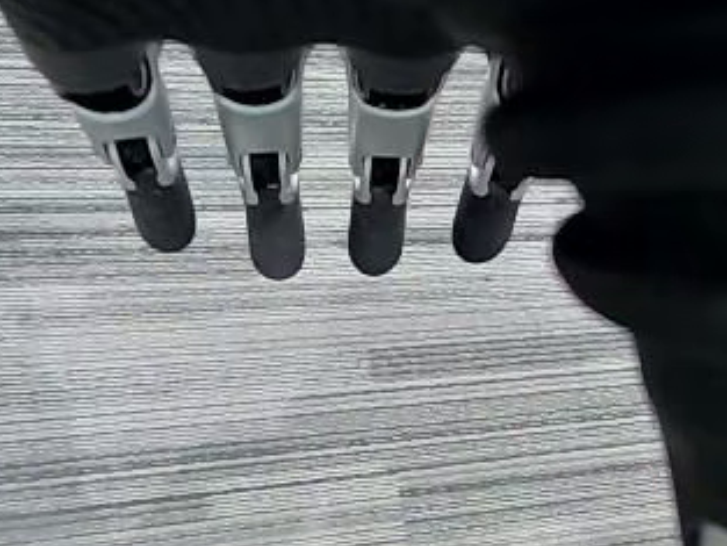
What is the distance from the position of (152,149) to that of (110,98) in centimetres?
2.5

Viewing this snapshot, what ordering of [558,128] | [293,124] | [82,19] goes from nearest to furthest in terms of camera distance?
[558,128]
[82,19]
[293,124]

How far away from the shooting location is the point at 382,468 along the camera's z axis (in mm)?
546

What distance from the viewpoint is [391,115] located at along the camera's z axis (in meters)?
0.14

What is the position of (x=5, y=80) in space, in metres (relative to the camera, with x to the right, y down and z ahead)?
(-0.262, -0.140, 0.537)

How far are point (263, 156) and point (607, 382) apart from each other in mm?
531

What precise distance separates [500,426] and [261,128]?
480 millimetres

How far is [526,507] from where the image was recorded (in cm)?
57.7

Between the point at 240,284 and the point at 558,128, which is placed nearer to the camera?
the point at 558,128

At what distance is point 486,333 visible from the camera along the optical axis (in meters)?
0.60

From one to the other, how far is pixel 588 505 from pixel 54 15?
599 millimetres

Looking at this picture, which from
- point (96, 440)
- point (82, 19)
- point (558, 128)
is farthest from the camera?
point (96, 440)

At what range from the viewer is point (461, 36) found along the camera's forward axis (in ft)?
0.23

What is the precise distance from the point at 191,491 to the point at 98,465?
0.07 m

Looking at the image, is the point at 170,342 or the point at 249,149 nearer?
the point at 249,149

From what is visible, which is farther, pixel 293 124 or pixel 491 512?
pixel 491 512

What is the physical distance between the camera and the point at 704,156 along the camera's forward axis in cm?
5.6

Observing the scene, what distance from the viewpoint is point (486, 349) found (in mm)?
596

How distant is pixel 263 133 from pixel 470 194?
58 mm

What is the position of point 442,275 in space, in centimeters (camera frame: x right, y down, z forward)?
(6.3, 0.3, 59.9)

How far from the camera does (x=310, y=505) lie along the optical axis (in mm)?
523

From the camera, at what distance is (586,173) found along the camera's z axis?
0.214 ft

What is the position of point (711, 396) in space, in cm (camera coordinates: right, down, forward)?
(2.9, 1.1, 6.3)
